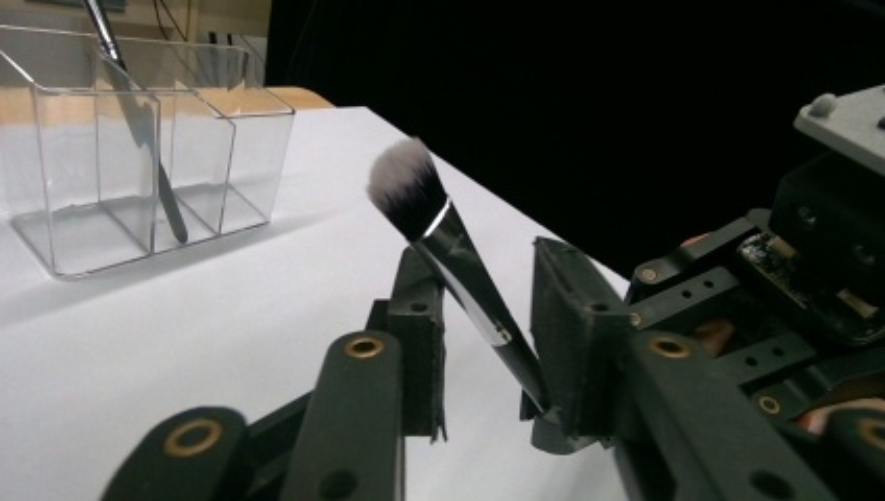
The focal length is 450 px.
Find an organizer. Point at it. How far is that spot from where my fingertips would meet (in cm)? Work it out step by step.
Where the fingertips would meet: pixel (481, 279), depth ≈ 11.4 cm
Organizer: pixel (105, 128), depth ≈ 19.5 cm
Ahead = object depth − fingertip depth = 19.5 − 11.4 = 8.1 cm
Right of the fingertips ≈ -15.6 cm
Down from the fingertips ≈ -6.0 cm
Straight-line distance = √(ahead² + right² + down²) = √(8.1² + (-15.6)² + (-6.0)²) = 18.6 cm
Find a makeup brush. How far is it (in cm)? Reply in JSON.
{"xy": [410, 197], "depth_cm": 7.7}
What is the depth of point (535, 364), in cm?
9.5
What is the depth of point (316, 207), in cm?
35.9
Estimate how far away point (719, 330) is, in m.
0.173
